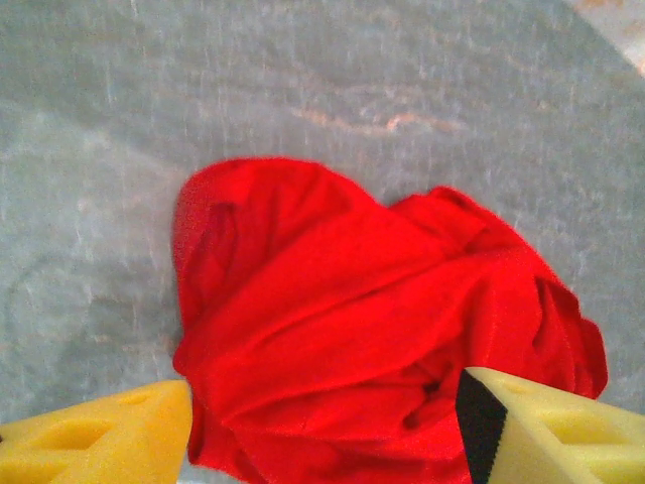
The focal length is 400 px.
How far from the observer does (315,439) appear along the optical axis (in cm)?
28.0

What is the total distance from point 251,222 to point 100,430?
0.696 ft

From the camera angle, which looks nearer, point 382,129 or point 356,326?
point 356,326

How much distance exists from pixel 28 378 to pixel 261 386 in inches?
5.50

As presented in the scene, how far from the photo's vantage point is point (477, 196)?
40.3cm

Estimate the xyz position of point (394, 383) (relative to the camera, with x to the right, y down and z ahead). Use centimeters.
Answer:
(5.6, 10.2, 28.6)

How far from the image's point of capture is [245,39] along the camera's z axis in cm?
30.8

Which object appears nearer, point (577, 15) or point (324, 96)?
point (324, 96)

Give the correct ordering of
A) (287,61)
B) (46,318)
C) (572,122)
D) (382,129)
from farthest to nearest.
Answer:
(572,122), (382,129), (287,61), (46,318)

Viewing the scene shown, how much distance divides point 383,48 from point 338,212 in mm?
183

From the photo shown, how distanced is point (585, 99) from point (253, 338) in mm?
509

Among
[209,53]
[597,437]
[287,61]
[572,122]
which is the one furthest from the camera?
[572,122]

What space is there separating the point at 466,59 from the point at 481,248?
20.0 centimetres

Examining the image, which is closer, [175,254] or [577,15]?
[175,254]

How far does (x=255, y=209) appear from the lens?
0.903 feet

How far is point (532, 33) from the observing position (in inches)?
17.99

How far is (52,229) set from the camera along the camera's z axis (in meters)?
0.246

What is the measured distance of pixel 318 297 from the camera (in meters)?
0.262

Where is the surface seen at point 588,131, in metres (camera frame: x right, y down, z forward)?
(0.338, -0.139, 0.491)

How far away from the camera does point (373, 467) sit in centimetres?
28.9

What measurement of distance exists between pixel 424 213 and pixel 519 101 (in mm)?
210

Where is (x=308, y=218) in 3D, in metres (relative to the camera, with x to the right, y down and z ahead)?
(-0.006, -0.017, 0.280)

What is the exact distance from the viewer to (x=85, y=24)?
26.1cm
